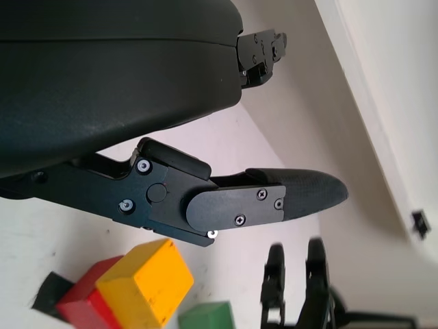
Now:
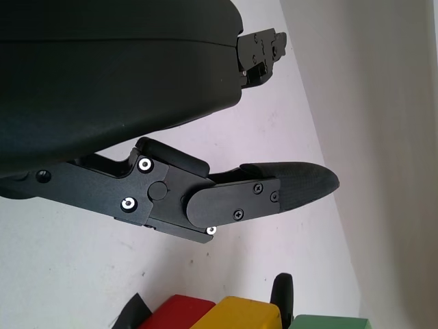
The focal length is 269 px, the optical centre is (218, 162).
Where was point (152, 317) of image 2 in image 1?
[75, 286]
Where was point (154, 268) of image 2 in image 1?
[65, 246]
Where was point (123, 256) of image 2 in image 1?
[24, 245]
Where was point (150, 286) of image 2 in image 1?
[65, 262]
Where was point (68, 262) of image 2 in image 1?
out of view
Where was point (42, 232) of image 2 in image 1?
out of view
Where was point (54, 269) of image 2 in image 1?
out of view
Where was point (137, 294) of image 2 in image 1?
[52, 272]
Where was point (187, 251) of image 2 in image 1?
[101, 224]
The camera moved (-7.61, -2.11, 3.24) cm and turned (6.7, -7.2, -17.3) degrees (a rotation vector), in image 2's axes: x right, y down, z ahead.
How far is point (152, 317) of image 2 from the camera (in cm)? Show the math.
In image 1: (75, 286)
Lens distortion: small
Corrected for the turn = (75, 286) rotated by (-6.7, 7.2, 17.3) degrees = (76, 272)
Parallax in x = 76 - 152 = -76 px
Pixels from centre = 76 - 218 = -142 px
Depth = (focal length * move right - pixels from centre * move ahead) / parallax = (269 * (-7.61) - (-142) * 3.24) / (-76) = (-2047.09 - (-460.08)) / (-76) = -1587.01 / (-76) = 20.9 cm
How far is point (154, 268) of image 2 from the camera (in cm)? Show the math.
In image 1: (65, 246)
Lens distortion: small
Corrected for the turn = (65, 246) rotated by (-6.7, 7.2, 17.3) degrees = (81, 231)
Parallax in x = 81 - 154 = -73 px
Pixels from centre = 81 - 218 = -137 px
Depth = (focal length * move right - pixels from centre * move ahead) / parallax = (269 * (-7.61) - (-137) * 3.24) / (-73) = (-2047.09 - (-443.88)) / (-73) = -1603.21 / (-73) = 22.0 cm
